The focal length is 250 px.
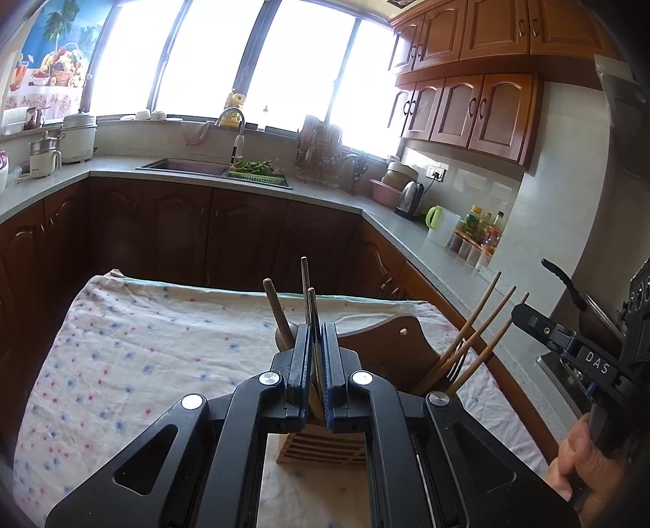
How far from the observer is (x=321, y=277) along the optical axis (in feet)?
4.441

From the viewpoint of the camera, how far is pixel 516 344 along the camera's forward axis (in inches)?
17.12

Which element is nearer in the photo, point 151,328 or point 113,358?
point 113,358

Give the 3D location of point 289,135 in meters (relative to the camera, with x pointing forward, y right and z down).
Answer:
(1.470, -0.148, -0.849)

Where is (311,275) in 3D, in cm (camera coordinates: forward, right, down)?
(133.6, -0.7, 5.0)

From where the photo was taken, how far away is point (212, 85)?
1.318 metres

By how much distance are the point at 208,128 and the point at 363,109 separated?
112.3cm

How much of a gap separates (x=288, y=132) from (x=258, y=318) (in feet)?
4.734

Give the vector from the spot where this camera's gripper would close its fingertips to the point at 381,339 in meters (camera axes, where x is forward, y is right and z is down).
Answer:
(0.067, 0.058, 0.026)

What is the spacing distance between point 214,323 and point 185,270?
0.947m

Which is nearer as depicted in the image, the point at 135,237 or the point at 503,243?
the point at 503,243

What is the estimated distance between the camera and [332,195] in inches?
50.85

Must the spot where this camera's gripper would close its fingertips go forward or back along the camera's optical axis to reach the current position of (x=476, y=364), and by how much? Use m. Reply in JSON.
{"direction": "forward", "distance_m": 0.038}

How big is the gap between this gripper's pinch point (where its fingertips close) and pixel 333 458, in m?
0.166

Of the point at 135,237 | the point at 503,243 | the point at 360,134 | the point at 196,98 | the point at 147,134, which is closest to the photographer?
the point at 503,243

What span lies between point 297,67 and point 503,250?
5.594 ft

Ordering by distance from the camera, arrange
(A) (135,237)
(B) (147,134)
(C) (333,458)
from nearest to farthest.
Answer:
(C) (333,458)
(A) (135,237)
(B) (147,134)

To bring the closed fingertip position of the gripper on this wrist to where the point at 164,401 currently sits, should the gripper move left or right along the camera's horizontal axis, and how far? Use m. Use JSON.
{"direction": "left", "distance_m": 0.173}

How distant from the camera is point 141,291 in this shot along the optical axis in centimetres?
36.4

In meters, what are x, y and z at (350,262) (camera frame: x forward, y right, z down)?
(1.251, 0.191, -0.020)

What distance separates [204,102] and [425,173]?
1630mm

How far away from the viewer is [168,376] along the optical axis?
0.256 m

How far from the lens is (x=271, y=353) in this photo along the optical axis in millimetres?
346

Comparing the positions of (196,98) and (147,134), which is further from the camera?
(196,98)

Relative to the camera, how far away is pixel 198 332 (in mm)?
339

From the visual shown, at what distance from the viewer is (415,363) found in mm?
205

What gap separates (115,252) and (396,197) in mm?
1642
